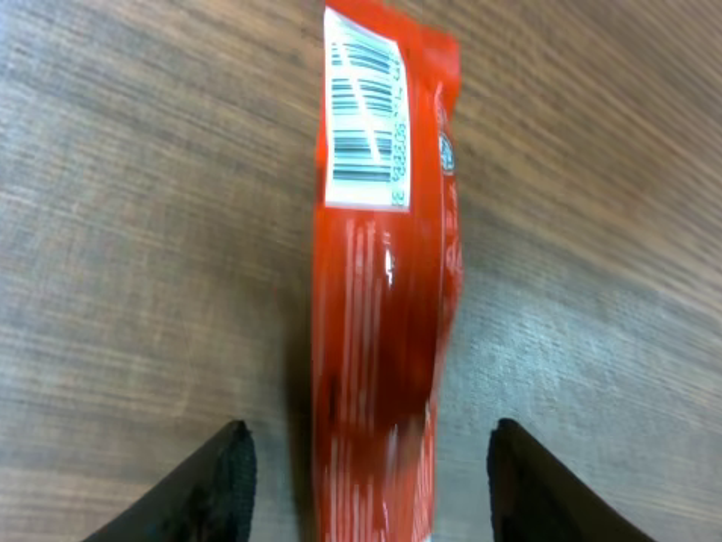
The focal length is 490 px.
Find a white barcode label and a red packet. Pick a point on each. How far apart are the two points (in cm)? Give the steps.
White barcode label: at (368, 115), depth ≈ 8.9 cm
Red packet: at (385, 214), depth ≈ 8.9 cm
Gap across the image ≈ 1.8 cm
Depth gap = 8.9 - 8.9 = 0.0 cm
Distance = √(gap across the image² + depth gap²) = √(1.8² + 0.0²) = 1.8 cm
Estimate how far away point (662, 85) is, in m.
0.133
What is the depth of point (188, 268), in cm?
9.6
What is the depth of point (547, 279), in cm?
12.9
